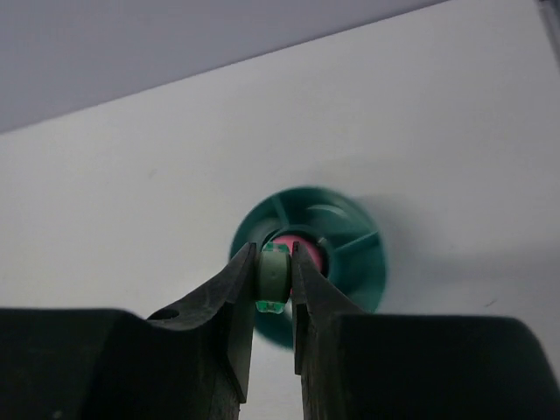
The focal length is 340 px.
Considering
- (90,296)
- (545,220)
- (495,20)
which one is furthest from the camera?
(90,296)

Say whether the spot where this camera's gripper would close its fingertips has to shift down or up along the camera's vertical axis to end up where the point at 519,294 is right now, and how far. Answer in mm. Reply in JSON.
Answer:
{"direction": "down", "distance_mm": 67}

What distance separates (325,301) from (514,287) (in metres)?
0.338

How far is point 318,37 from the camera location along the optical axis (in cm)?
48.3

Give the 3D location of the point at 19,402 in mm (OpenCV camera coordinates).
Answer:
(-23, 17, 29)

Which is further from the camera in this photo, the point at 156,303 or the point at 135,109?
the point at 135,109

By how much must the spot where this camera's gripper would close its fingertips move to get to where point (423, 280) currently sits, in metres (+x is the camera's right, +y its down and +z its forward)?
(0.150, 0.058, 0.213)

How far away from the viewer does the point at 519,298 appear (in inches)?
13.14

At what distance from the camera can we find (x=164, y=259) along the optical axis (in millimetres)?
458

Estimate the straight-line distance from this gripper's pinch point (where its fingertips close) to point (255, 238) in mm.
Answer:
197

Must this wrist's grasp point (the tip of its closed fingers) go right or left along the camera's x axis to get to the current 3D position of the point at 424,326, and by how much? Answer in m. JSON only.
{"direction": "right", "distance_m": 0.019}

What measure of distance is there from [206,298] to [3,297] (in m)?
0.618

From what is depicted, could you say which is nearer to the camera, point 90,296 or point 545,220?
point 545,220

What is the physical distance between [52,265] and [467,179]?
58.2 centimetres

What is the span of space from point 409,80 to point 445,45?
0.207 ft

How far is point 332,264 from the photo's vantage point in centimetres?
28.2

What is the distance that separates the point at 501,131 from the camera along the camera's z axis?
37.6 centimetres

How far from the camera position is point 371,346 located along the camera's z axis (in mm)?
32

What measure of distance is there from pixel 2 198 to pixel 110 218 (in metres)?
0.243

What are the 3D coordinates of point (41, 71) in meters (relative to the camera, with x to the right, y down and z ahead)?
(-0.361, -0.200, 0.497)

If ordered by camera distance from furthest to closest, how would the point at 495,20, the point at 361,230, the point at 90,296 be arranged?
the point at 90,296
the point at 495,20
the point at 361,230

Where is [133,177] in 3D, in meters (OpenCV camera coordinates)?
(-0.229, -0.045, 0.508)

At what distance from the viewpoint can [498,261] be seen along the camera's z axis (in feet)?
1.138

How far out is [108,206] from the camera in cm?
50.8

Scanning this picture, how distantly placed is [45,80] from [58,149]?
0.112 meters

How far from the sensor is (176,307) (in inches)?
3.16

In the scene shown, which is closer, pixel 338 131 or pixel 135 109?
pixel 338 131
